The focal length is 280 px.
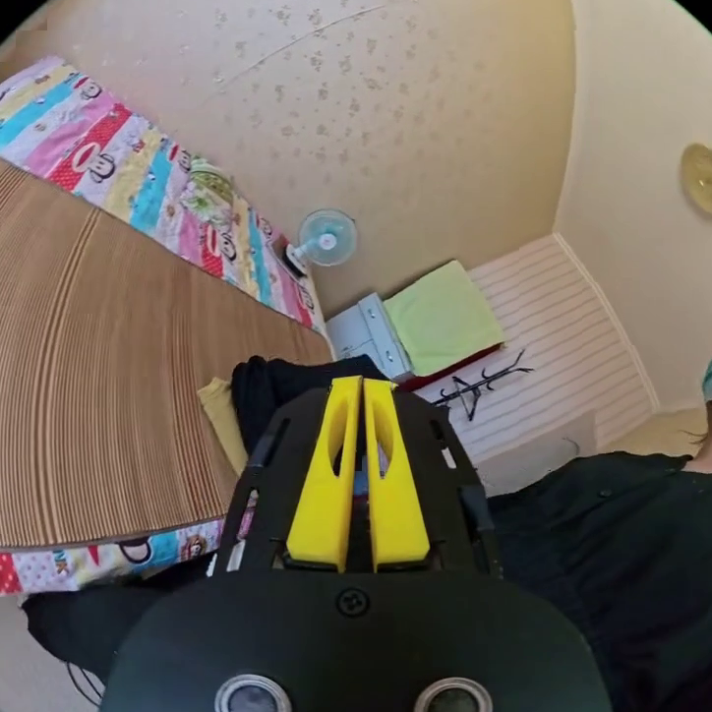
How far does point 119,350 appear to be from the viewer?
50.9cm

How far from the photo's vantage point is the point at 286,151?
1.345 m

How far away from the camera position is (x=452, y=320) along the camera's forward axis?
8.578 feet

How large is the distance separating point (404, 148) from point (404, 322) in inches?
64.54

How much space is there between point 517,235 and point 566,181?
0.838 m

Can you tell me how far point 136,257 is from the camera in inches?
25.64

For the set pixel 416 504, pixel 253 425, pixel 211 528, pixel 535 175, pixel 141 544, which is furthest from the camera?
pixel 535 175

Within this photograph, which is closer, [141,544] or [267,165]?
[141,544]

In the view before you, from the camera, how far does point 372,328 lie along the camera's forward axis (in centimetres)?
275.0

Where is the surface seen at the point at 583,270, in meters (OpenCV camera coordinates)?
(2.560, -1.045, 2.439)

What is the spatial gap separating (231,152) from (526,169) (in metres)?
2.257

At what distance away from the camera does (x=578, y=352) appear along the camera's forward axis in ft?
7.576

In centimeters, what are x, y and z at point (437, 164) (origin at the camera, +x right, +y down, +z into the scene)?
(56.0, -138.7, 168.8)

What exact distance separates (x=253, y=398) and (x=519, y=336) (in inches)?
107.84

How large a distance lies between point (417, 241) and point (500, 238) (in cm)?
103.6

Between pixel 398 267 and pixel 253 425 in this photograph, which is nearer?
pixel 253 425

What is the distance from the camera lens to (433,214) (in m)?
2.130

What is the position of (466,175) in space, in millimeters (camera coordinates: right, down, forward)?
(836, -1428, 1817)

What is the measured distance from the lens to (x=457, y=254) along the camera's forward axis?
270.1 cm

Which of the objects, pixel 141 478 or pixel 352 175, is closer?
pixel 141 478

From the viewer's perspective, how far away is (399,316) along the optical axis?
9.275 ft

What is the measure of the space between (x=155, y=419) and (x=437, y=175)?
86.67 inches

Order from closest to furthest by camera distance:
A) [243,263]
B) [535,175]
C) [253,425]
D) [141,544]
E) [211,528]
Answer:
1. [141,544]
2. [211,528]
3. [253,425]
4. [243,263]
5. [535,175]
